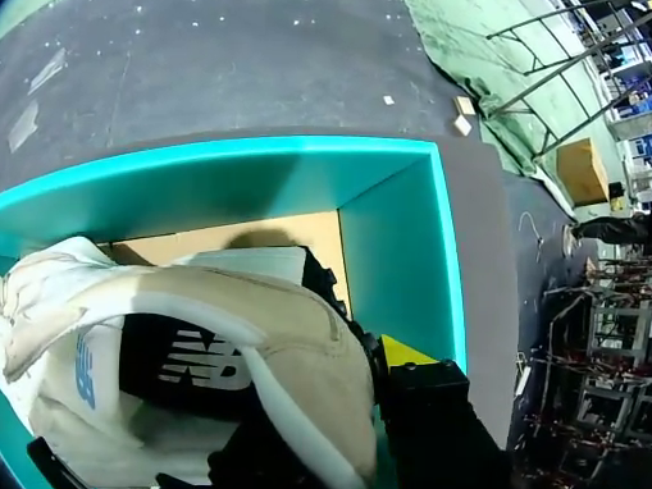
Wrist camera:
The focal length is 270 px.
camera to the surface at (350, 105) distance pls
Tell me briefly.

That's 1.135 m.

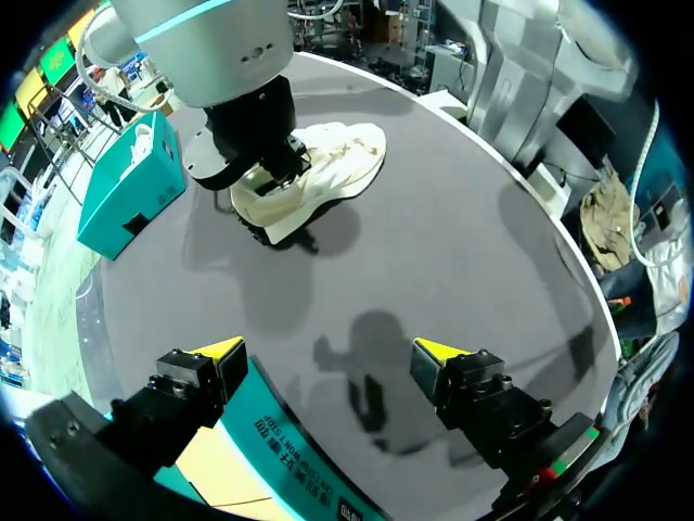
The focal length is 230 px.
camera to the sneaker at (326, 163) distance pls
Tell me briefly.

That's 0.301 m.

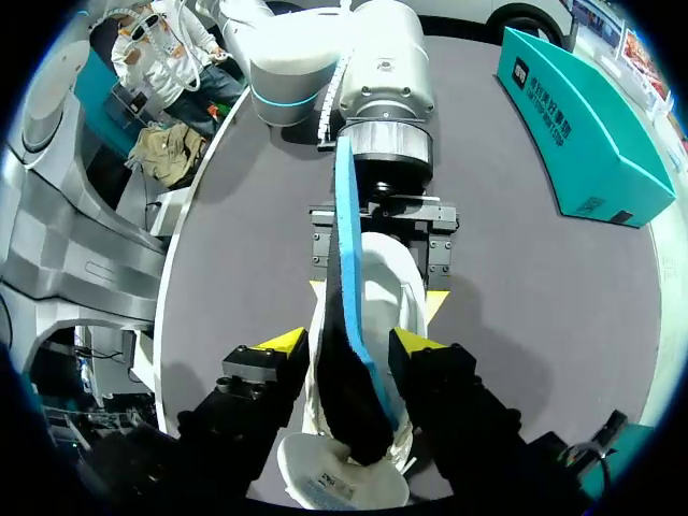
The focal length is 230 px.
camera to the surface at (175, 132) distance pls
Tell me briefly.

That's 1.233 m.

